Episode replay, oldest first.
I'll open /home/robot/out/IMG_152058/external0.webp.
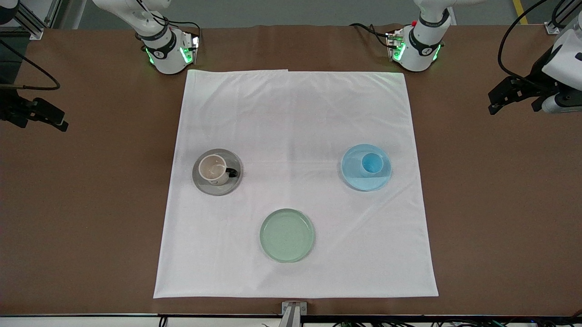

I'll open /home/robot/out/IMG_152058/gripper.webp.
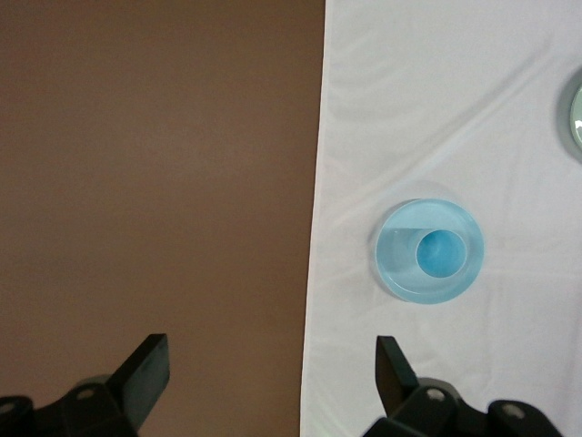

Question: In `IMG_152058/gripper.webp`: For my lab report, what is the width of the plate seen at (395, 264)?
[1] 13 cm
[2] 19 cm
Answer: [2]

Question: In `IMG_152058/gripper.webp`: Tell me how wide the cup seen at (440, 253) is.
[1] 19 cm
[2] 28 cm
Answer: [1]

